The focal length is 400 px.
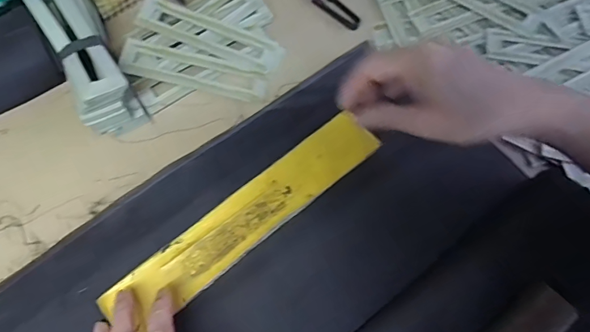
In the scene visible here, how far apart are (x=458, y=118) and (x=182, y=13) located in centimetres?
30.9

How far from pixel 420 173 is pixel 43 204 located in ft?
1.167

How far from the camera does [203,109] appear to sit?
415 mm

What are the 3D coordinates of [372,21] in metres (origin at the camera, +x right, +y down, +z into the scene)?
(0.086, -0.166, 0.485)

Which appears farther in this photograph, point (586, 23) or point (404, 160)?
point (586, 23)

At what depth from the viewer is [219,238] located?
0.332 metres

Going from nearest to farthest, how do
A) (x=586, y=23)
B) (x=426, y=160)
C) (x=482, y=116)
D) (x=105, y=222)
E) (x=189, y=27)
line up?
(x=482, y=116) → (x=105, y=222) → (x=426, y=160) → (x=189, y=27) → (x=586, y=23)

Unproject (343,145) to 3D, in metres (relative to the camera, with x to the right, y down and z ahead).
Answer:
(0.041, -0.018, 0.370)

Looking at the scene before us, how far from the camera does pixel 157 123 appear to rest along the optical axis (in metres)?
0.405

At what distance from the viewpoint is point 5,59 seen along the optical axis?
0.365 meters

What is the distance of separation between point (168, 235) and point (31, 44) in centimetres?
23.7

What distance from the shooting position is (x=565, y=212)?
1.087ft

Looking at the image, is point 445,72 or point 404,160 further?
point 404,160

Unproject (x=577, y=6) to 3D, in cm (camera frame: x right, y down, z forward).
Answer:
(30.6, -17.6, 50.0)

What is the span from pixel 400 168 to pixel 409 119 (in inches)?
2.41

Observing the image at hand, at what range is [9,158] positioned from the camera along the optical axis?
0.378 metres

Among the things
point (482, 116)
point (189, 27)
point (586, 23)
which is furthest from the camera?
point (586, 23)

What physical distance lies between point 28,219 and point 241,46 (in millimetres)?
285

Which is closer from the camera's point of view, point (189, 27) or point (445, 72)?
point (445, 72)

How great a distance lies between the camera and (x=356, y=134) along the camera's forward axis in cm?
37.5

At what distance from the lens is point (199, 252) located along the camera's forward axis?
1.070 ft

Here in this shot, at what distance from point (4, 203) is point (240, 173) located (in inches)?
9.28

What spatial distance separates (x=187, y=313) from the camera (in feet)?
0.988
